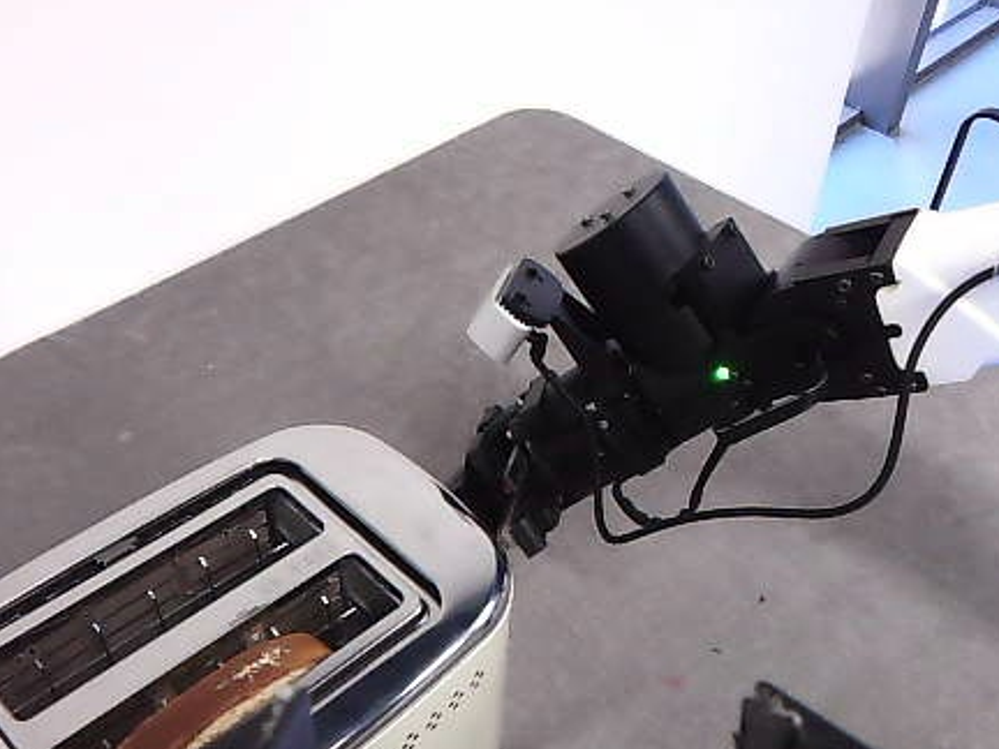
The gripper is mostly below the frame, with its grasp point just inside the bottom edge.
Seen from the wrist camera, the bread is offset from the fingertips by 10.5 centimetres left.
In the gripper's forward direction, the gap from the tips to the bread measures 23.4 centimetres.
